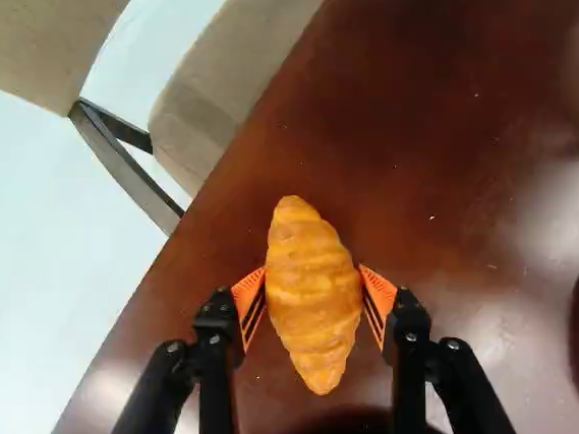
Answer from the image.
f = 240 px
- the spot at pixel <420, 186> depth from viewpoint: 180 millimeters
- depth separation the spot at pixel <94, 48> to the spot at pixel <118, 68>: 508 millimeters
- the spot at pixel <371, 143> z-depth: 184 millimeters
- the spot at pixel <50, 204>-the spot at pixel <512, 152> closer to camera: the spot at pixel <512, 152>
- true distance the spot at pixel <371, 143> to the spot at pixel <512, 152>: 109 millimeters
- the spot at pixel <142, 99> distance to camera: 867 millimeters
